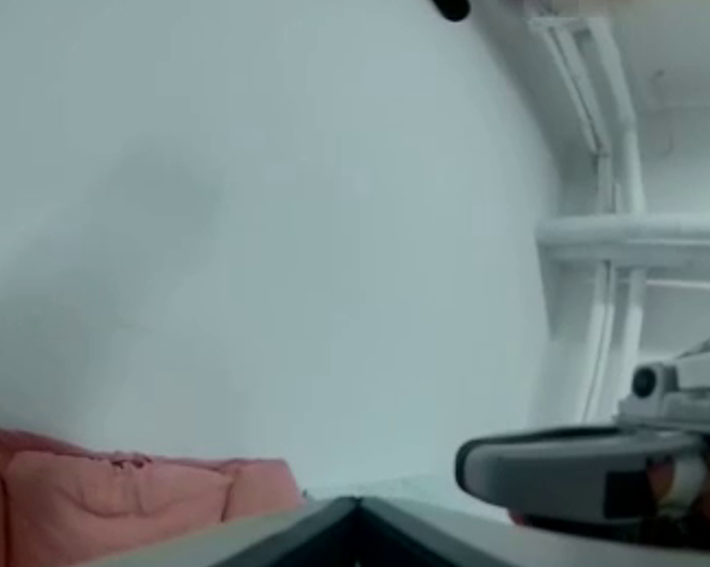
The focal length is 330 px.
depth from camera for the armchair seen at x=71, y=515 The armchair seen at x=71, y=515 sits about 31.3 cm away.
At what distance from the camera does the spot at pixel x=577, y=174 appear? 202.7 cm or so.
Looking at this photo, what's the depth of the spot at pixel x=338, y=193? Roughly 84.6 cm from the viewpoint.
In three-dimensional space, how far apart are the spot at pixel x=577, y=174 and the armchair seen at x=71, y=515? It's about 281.1 cm.
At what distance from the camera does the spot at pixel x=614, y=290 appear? I'd say 163.5 cm.
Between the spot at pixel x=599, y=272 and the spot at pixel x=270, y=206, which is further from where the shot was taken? the spot at pixel x=599, y=272
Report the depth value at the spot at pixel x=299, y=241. 76.7 cm.
